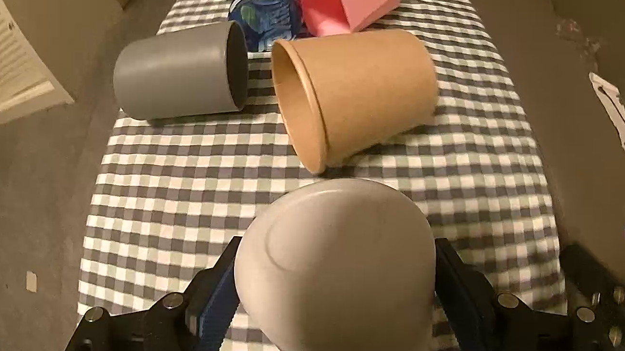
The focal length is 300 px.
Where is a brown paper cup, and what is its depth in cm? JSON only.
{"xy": [346, 91], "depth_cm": 14.9}
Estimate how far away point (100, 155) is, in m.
0.74
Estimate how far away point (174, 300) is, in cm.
7.0
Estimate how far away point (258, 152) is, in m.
0.21
